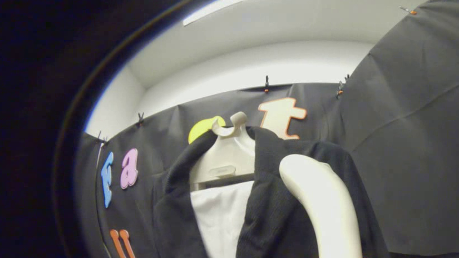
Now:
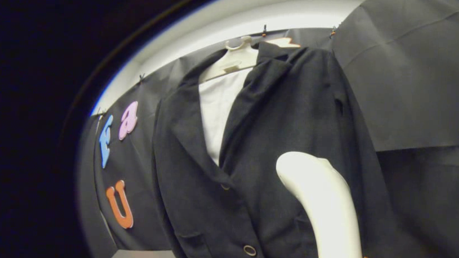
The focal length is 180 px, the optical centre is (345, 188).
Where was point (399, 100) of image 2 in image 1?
[421, 200]
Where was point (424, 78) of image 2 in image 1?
[452, 174]
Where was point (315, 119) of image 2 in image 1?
out of view
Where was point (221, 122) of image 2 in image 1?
out of view
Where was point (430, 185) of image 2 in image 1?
out of view
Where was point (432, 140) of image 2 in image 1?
[455, 246]
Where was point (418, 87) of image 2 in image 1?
[444, 185]
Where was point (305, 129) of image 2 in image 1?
out of view
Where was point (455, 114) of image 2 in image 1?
out of view
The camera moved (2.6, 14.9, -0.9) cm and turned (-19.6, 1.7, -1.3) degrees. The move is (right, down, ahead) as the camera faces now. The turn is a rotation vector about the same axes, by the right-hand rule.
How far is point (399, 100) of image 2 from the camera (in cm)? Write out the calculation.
Same point in image 1: (421, 200)
Lens distortion: too large to triangulate
Depth: about 36.5 cm
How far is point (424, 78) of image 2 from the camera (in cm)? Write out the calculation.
Same point in image 1: (452, 174)
Lens distortion: too large to triangulate
Depth: about 28.2 cm
